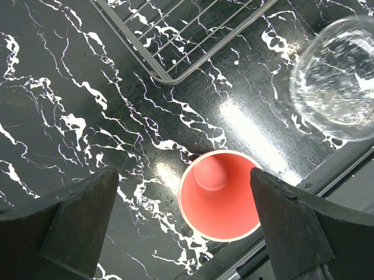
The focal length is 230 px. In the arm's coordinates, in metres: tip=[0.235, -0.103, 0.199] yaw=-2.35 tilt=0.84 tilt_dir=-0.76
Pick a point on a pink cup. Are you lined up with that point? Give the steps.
Pink cup: pixel (219, 195)
Spot straight below the gripper: (189, 151)
Error right in the image ~ 0.043 m
Error up in the image ~ -0.060 m
Image right, in the arm's axes = (cos(yaw), sin(yaw)) = (cos(-2.35), sin(-2.35)) = (-0.703, -0.711)
Image up, in the arm's axes = (-sin(yaw), cos(yaw)) = (0.711, -0.703)
Move = error right * image right + error up * image up = 0.043 * (-0.703, -0.711) + (-0.060) * (0.711, -0.703) = (-0.073, 0.012) m
Target = tip + move = (0.235, -0.103) + (-0.073, 0.012) = (0.162, -0.091) m
Length of the move = sqrt((-0.073)**2 + 0.012**2) = 0.074 m
Lined up (within 0.02 m)? 0.074 >= 0.02, so no
